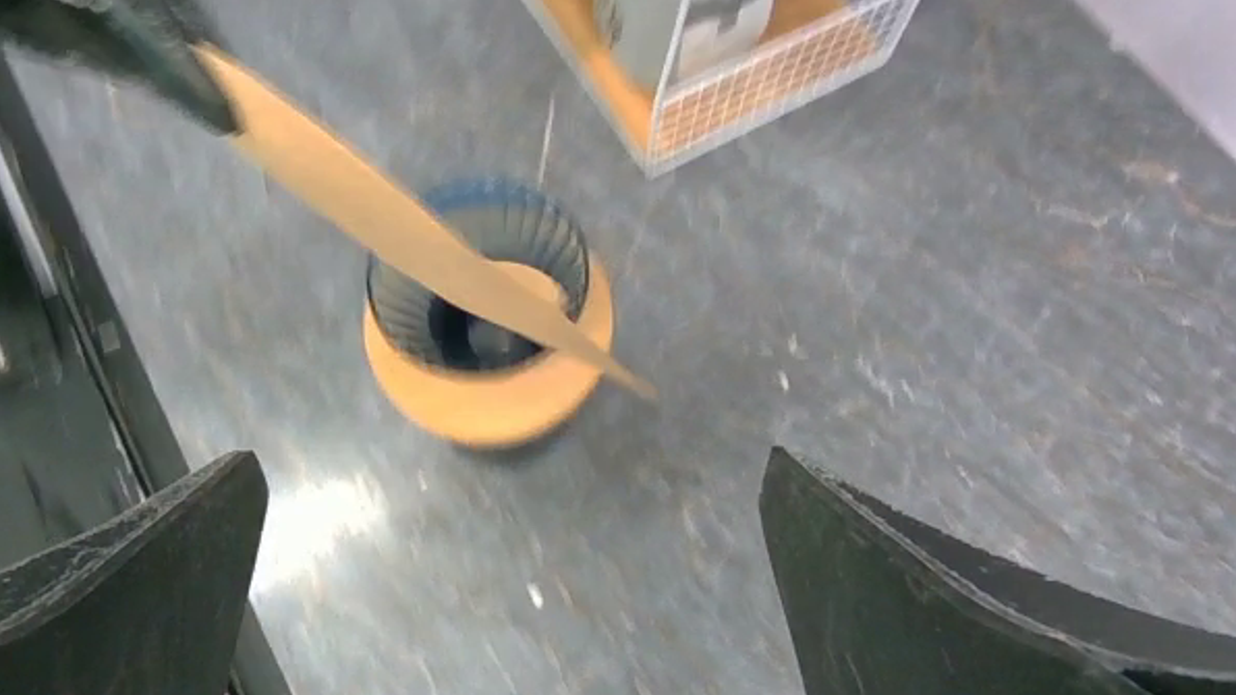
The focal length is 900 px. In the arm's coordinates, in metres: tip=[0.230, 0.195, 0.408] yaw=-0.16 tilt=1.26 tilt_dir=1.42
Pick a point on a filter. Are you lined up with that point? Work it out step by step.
Filter: at (552, 237)
Going straight down, the gripper lands at: (547, 647)
Offset right in the picture ≈ 0.008 m
Offset up in the picture ≈ 0.164 m
Picture right, in the arm's axes = (cos(yaw), sin(yaw)) = (cos(-0.16), sin(-0.16)) = (0.987, -0.159)
Picture up, in the arm's axes = (-sin(yaw), cos(yaw)) = (0.159, 0.987)
Move = offset right × picture right + offset up × picture up = 0.008 × (0.987, -0.159) + 0.164 × (0.159, 0.987) = (0.034, 0.161) m
Goal = tip + move = (0.230, 0.195) + (0.034, 0.161) = (0.264, 0.356) m
Distance to move = √(0.034² + 0.161²) = 0.165 m
Lined up (within 0.02 m)? 0.165 ≥ 0.02, so no
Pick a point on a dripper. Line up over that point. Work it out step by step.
Dripper: at (473, 407)
Going straight down, the gripper lands at: (547, 647)
Offset right in the picture ≈ -0.031 m
Offset up in the picture ≈ 0.096 m
Picture right, in the arm's axes = (cos(yaw), sin(yaw)) = (cos(-0.16), sin(-0.16)) = (0.987, -0.159)
Picture up, in the arm's axes = (-sin(yaw), cos(yaw)) = (0.159, 0.987)
Move = offset right × picture right + offset up × picture up = -0.031 × (0.987, -0.159) + 0.096 × (0.159, 0.987) = (-0.015, 0.100) m
Goal = tip + move = (0.230, 0.195) + (-0.015, 0.100) = (0.215, 0.295) m
Distance to move = √((-0.015)² + 0.100²) = 0.101 m
Lined up already (within 0.02 m)? 0.101 ≥ 0.02, so no
